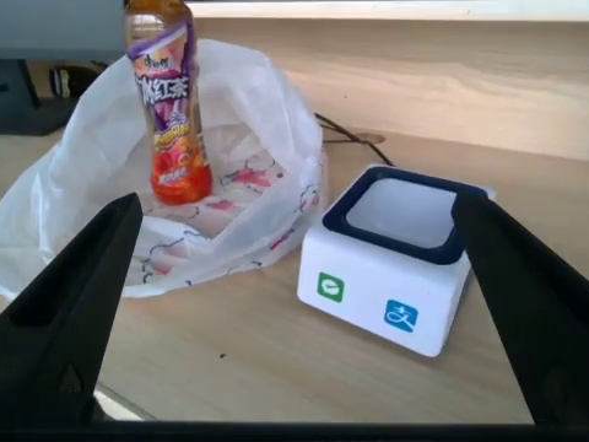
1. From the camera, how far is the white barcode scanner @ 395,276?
Around 240 mm.
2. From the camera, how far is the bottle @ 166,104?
Approximately 359 mm.
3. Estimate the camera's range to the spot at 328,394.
232 mm, roughly.
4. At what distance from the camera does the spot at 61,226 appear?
About 315 mm.
